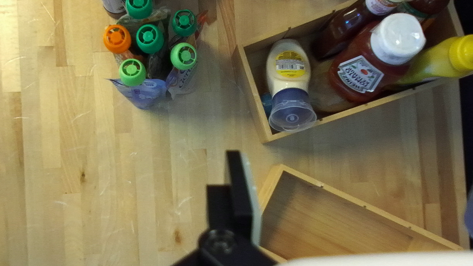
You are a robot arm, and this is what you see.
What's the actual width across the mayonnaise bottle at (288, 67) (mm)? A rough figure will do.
Width-wise, the mayonnaise bottle at (288, 67) comes in at 52 millimeters.
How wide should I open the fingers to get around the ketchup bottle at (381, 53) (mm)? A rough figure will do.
The width across the ketchup bottle at (381, 53) works out to 72 millimeters.
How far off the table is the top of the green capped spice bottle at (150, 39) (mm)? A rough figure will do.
Measured up from the table, the highest point of the green capped spice bottle at (150, 39) is at 163 millimeters.
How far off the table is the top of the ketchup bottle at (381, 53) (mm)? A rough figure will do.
Measured up from the table, the highest point of the ketchup bottle at (381, 53) is at 210 millimeters.
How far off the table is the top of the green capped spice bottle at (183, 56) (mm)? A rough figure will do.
Measured up from the table, the highest point of the green capped spice bottle at (183, 56) is at 152 millimeters.
